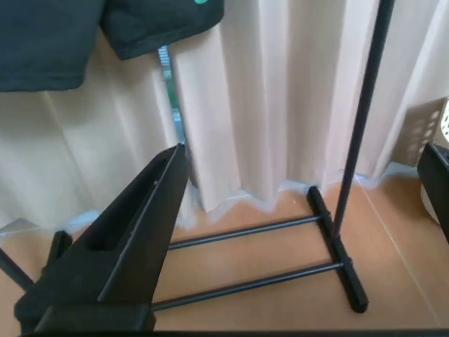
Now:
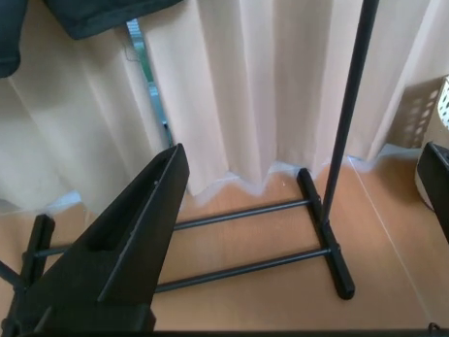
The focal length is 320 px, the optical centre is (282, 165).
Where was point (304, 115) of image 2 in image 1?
[314, 133]
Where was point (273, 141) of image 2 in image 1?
[284, 159]
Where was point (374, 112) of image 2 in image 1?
[380, 131]
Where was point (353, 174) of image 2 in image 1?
[360, 191]
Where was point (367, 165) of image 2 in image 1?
[373, 182]
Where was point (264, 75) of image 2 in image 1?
[278, 95]
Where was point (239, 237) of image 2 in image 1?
[252, 252]
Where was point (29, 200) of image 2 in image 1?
[48, 218]
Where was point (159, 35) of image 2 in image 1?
[186, 59]
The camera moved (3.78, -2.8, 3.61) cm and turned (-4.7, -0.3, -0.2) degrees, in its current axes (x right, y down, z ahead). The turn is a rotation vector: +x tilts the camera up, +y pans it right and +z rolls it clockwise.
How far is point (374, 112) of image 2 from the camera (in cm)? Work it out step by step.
Same point in image 1: (380, 131)
Lens distortion: small
Corrected for the turn = (380, 131) rotated by (4.7, 0.3, 0.2) degrees = (383, 104)
Parallax in x = 383 - 374 = 9 px, too small to triangulate
Depth by eye: about 91.2 cm
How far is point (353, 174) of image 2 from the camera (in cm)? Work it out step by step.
Same point in image 1: (360, 191)
Lens distortion: small
Corrected for the turn = (360, 191) rotated by (4.7, 0.3, 0.2) degrees = (361, 165)
Parallax in y = 165 - 174 = -9 px, too small to triangulate
Depth by eye: about 104.8 cm
